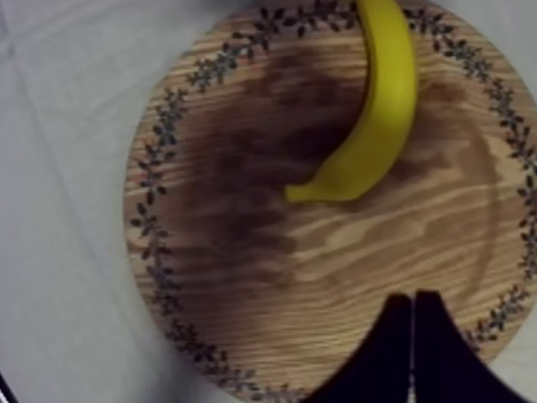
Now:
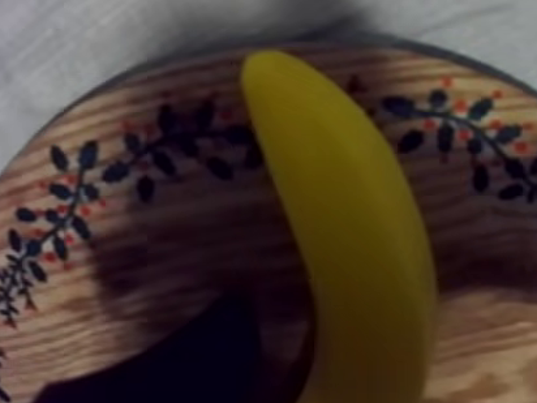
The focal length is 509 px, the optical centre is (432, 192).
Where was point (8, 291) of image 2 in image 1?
[209, 73]
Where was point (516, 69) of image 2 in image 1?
[453, 10]
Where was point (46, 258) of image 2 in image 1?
[240, 57]
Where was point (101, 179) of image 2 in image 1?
[282, 24]
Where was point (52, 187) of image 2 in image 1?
[256, 24]
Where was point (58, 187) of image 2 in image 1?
[259, 24]
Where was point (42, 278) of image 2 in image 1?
[233, 67]
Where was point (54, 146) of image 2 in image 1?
[263, 7]
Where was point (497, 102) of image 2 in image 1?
[444, 17]
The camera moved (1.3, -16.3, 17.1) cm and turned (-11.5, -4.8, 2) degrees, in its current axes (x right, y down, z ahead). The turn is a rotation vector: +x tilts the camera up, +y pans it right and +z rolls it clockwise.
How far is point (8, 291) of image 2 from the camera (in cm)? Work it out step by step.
In image 1: (209, 73)
Lens distortion: too large to triangulate
Depth ~ 11.8 cm
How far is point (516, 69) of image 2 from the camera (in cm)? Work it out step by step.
In image 1: (453, 10)
Lens distortion: too large to triangulate
Depth ~ 14.3 cm
